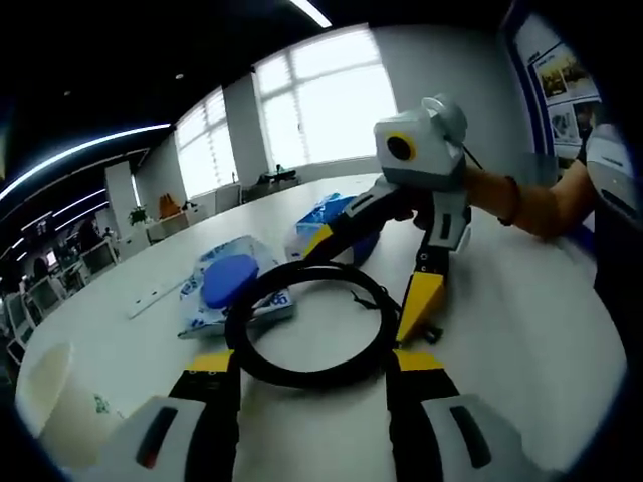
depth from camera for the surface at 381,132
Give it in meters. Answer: Estimated at 0.154 m.
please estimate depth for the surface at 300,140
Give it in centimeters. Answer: Somewhere near 230.7 cm.
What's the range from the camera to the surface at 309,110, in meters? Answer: Estimated at 2.077 m.
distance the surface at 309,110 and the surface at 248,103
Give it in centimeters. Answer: 101.1 cm
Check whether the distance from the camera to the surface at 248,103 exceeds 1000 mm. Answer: yes
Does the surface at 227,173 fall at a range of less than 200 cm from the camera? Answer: no
